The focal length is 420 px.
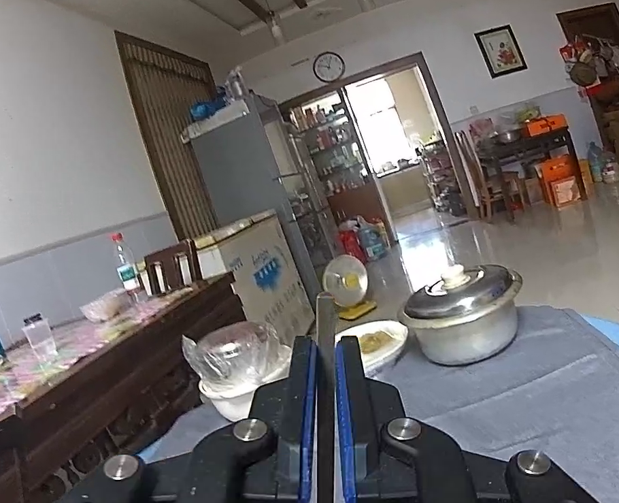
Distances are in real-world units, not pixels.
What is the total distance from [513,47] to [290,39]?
106.16 inches

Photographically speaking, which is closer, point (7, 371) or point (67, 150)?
point (7, 371)

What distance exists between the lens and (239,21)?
3777mm

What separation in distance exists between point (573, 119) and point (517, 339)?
473.6cm

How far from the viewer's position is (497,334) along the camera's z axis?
24.01 inches

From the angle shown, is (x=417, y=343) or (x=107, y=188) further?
(x=107, y=188)

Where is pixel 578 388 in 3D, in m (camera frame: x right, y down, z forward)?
(0.347, 0.182, 0.440)

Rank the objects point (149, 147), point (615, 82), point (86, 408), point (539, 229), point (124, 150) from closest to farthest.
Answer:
point (86, 408) < point (124, 150) < point (149, 147) < point (539, 229) < point (615, 82)

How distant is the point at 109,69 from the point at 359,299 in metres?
2.444

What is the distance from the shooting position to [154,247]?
8.395ft

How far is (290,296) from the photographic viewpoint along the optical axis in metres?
2.755

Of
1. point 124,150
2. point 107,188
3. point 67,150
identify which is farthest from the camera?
point 124,150

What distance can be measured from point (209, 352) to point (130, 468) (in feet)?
2.137

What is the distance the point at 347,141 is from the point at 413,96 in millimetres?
987

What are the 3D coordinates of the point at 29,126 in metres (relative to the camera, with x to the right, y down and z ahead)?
(-1.456, -0.629, 1.743)

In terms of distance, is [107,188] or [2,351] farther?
[107,188]

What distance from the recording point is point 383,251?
4633 mm

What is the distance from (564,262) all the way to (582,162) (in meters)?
2.332

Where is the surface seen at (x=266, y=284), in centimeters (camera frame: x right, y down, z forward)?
(-25.2, 19.5, 243.2)

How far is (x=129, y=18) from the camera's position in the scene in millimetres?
2729

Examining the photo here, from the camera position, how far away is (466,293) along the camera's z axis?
0.632 meters

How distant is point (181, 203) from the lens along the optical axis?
2996mm

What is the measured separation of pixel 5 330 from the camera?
1368 mm
